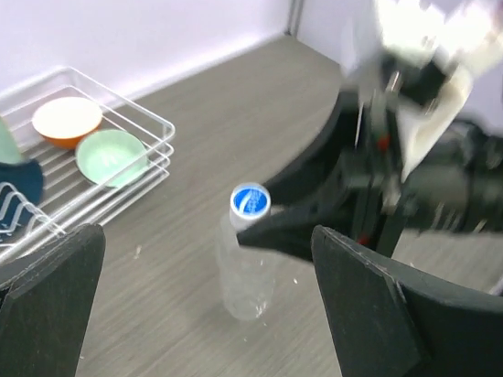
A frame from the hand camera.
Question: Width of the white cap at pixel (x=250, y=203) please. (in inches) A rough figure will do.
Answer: ~1 inch

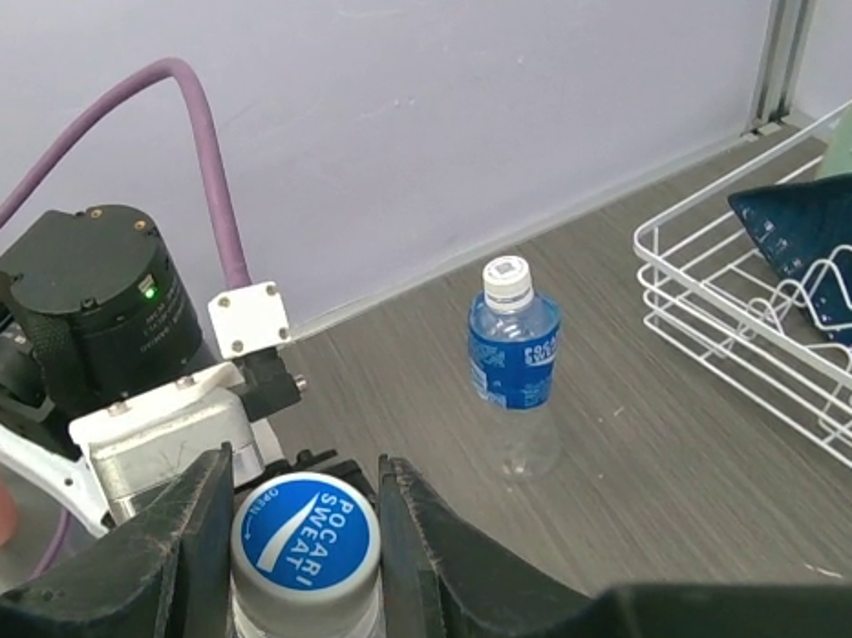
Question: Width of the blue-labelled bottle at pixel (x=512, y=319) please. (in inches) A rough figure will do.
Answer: ~2 inches

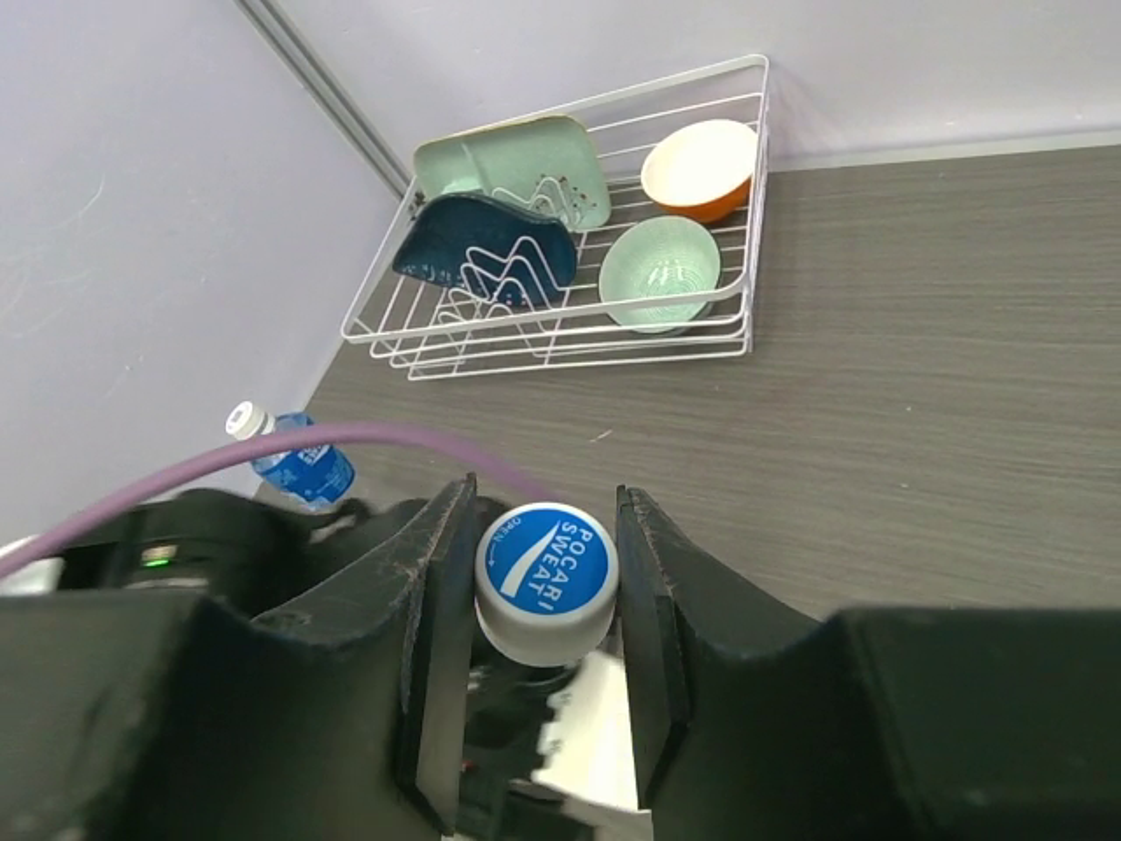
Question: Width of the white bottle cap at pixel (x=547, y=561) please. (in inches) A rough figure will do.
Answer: ~1 inch

